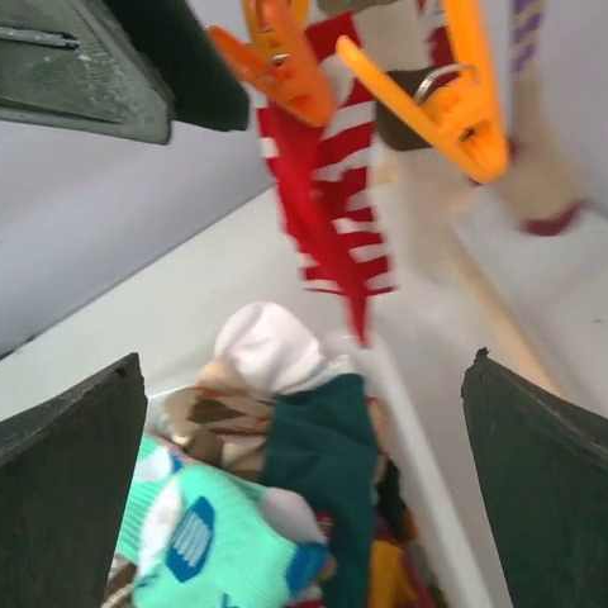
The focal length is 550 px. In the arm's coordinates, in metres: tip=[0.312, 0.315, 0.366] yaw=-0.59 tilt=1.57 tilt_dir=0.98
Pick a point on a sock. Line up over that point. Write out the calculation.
Sock: pixel (226, 563)
Spot straight below the gripper: (399, 570)
Offset right in the image ≈ -0.089 m
Offset up in the image ≈ -0.004 m
Image right, in the arm's axes = (cos(yaw), sin(yaw)) = (cos(-0.59), sin(-0.59)) = (0.831, -0.556)
Image up, in the arm's axes = (-sin(yaw), cos(yaw)) = (0.556, 0.831)
Move = offset right × image right + offset up × image up = -0.089 × (0.831, -0.556) + (-0.004) × (0.556, 0.831) = (-0.076, 0.046) m
Target = tip + move = (0.312, 0.315) + (-0.076, 0.046) = (0.236, 0.361) m
Distance to move = √((-0.076)² + 0.046²) = 0.089 m
Lined up already (within 0.02 m)? 0.089 ≥ 0.02, so no
